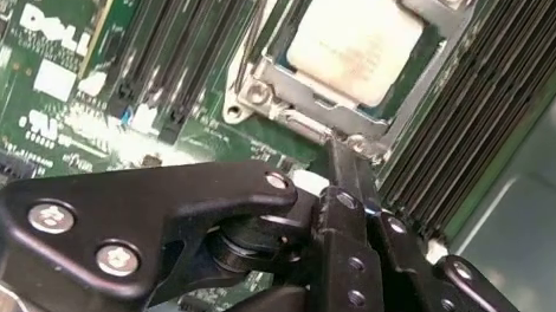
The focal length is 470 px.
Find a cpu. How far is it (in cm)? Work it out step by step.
Position in the image: (354, 37)
Opposite edges: (309, 10), (404, 63)
Apparent size = √((404 - 309)² + (63 - 10)²) = 109 px
Actual size ≈ 4.3 cm
Depth = focal length × actual size / apparent size = 470 × 4.3 / 109 = 18.5 cm
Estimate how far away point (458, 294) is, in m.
0.101
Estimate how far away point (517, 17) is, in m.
0.191
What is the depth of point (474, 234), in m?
0.220
